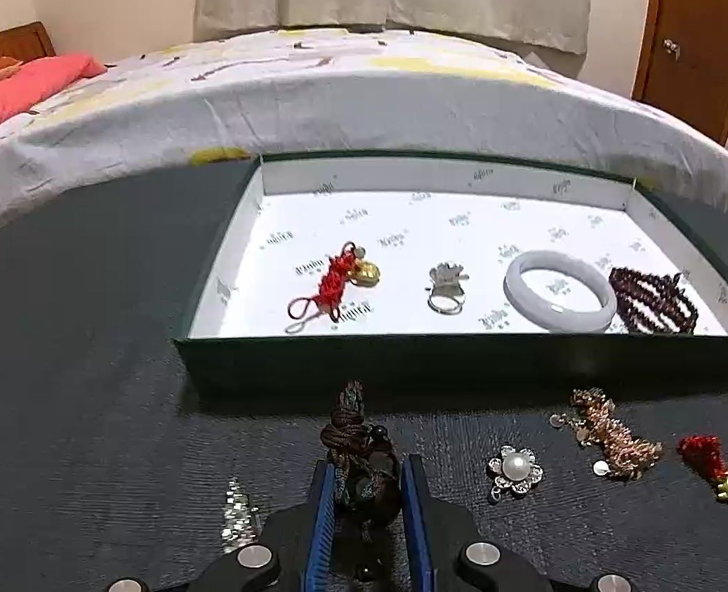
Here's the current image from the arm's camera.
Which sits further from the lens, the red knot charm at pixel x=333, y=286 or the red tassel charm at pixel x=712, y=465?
the red knot charm
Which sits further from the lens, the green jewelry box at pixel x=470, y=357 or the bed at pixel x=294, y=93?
the bed
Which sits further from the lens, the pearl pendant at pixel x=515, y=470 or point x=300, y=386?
point x=300, y=386
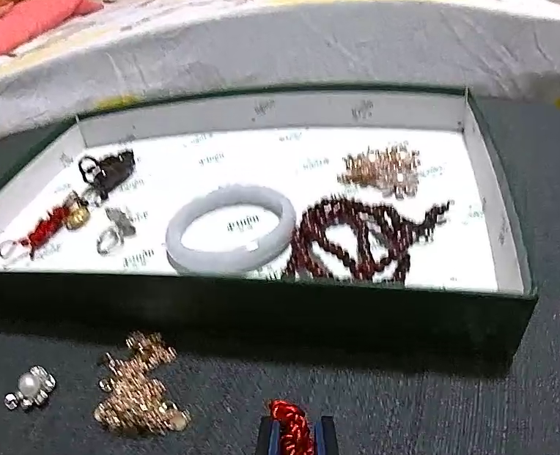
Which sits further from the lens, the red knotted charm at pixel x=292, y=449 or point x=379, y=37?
point x=379, y=37
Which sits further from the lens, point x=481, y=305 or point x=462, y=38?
point x=462, y=38
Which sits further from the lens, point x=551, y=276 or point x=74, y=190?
point x=74, y=190
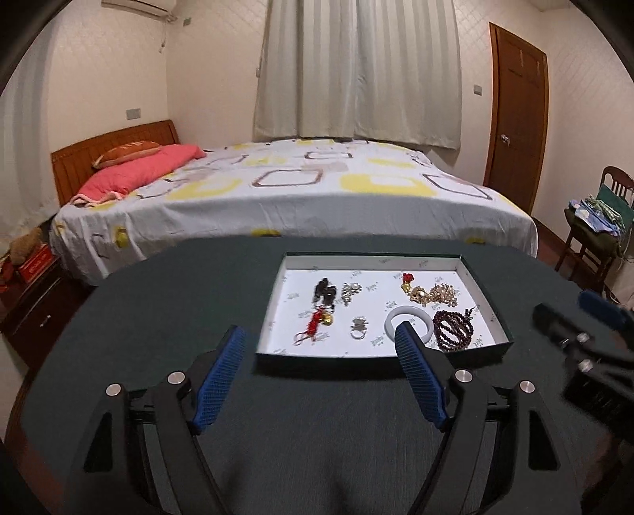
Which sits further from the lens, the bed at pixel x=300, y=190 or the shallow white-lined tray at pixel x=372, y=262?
the bed
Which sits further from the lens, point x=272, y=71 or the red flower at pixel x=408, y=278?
point x=272, y=71
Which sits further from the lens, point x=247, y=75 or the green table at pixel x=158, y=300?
point x=247, y=75
